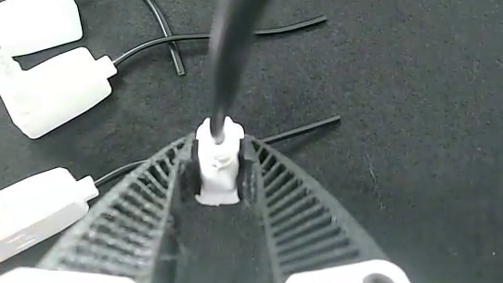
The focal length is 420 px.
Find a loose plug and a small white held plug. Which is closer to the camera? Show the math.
Loose plug: pixel (20, 216), depth ≈ 17.4 cm
Small white held plug: pixel (217, 171), depth ≈ 12.0 cm
Compare the depths: 12.0 < 17.4
Closer: small white held plug
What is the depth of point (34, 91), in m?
0.205
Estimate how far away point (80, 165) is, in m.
0.215
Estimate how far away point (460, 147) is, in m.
0.218
